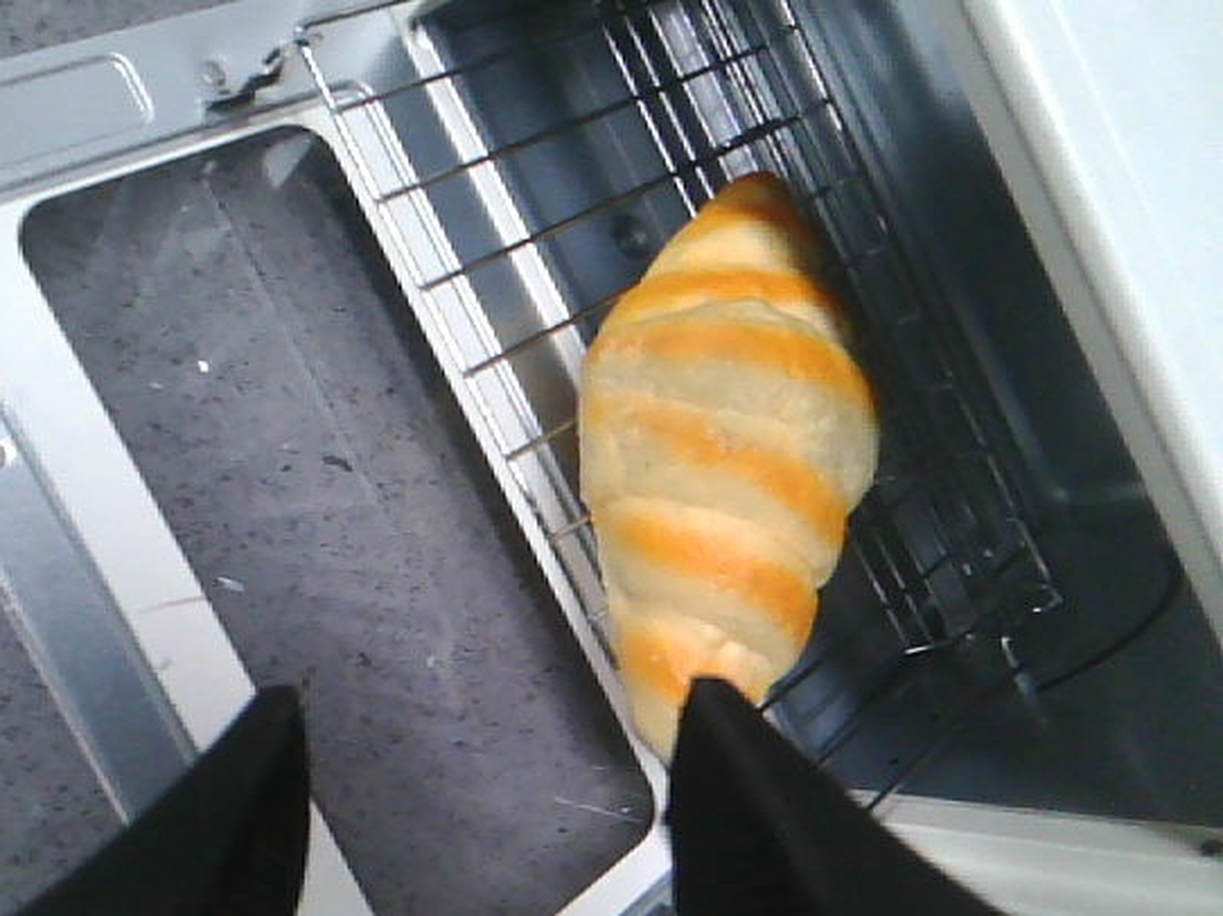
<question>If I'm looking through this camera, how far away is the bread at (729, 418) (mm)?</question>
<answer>258 millimetres</answer>
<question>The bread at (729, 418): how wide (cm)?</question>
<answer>7.2 centimetres</answer>
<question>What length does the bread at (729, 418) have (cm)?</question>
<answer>11.7 centimetres</answer>
